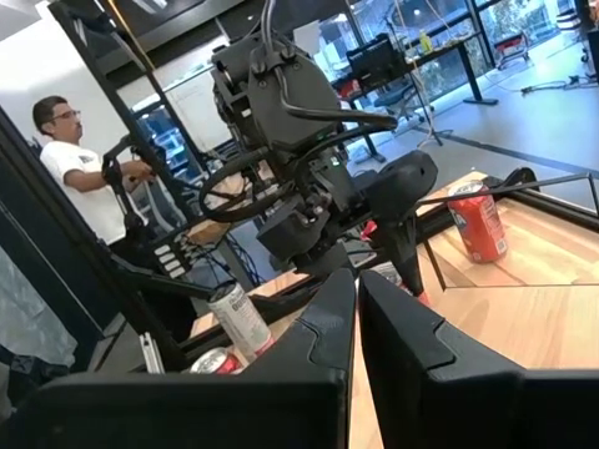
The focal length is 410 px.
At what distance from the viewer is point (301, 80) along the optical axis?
12.50 inches

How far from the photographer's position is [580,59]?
3375 mm

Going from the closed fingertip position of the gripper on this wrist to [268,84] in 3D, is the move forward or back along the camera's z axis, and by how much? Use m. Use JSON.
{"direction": "forward", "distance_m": 0.208}

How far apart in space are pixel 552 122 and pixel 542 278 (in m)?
2.734

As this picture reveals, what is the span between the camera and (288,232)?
34.1 centimetres

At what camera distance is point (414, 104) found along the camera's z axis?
369.6 cm

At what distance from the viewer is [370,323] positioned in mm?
88

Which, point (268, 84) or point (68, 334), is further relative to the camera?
point (68, 334)

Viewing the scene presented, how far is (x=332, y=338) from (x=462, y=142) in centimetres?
333.3

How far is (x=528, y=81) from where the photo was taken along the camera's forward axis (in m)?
3.490

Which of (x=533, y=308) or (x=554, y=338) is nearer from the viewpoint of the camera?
(x=554, y=338)

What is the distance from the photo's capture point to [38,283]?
8.607ft

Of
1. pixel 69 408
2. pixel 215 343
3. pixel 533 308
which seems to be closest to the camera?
pixel 69 408

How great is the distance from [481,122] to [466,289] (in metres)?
3.183

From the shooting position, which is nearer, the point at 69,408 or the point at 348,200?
the point at 69,408

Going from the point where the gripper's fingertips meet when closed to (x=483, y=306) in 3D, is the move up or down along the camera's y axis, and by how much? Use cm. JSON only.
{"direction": "down", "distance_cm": 7.0}

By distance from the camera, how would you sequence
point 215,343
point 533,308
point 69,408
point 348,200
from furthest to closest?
point 215,343, point 533,308, point 348,200, point 69,408

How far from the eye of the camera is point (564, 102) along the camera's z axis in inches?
112.09

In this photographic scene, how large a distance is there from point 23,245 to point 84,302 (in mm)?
517

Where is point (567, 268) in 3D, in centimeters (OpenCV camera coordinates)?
(31.8, 5.3, 46.5)

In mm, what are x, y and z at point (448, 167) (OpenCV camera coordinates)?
(1061, -403, 2844)

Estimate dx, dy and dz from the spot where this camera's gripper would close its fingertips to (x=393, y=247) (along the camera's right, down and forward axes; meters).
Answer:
(0.063, 0.001, 0.234)

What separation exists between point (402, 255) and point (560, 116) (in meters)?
3.011

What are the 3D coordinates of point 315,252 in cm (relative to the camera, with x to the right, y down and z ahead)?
(1.4, 2.4, 35.4)

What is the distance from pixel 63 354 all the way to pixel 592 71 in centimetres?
426.1

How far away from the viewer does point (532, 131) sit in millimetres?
2699

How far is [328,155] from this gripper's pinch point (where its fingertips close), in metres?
0.236
